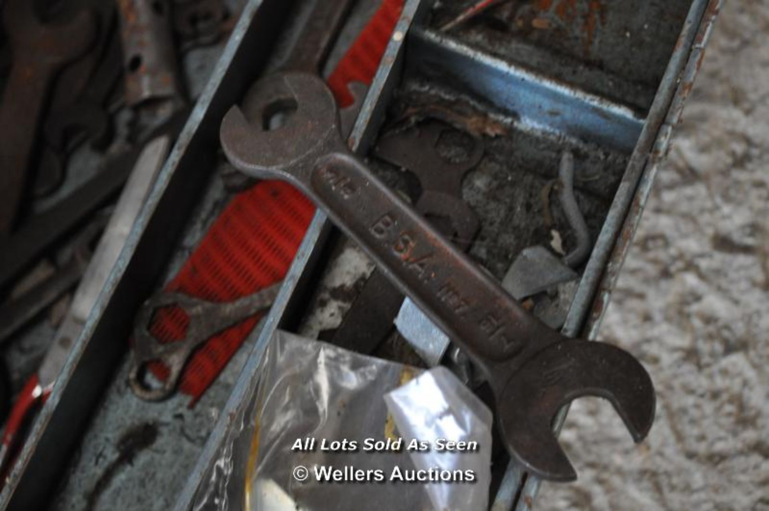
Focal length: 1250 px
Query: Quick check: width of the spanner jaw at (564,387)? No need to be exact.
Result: 43 mm
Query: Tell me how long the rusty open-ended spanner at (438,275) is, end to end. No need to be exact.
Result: 150 mm
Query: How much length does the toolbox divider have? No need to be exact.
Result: 81 mm
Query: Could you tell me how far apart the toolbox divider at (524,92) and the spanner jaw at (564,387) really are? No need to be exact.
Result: 107 mm
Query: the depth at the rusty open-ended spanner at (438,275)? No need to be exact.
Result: 364 mm
